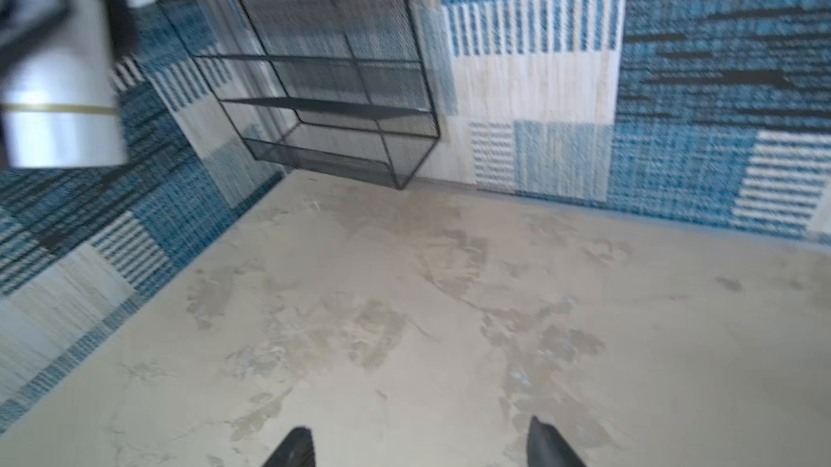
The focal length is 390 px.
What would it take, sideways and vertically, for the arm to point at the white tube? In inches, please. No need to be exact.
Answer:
Left 4 inches / up 2 inches.
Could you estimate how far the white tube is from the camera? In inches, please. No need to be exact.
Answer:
4 inches.
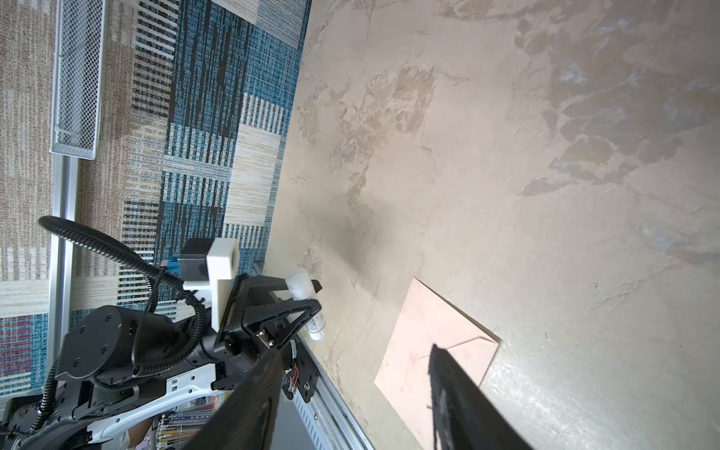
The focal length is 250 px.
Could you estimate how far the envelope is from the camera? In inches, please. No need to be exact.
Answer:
12 inches.
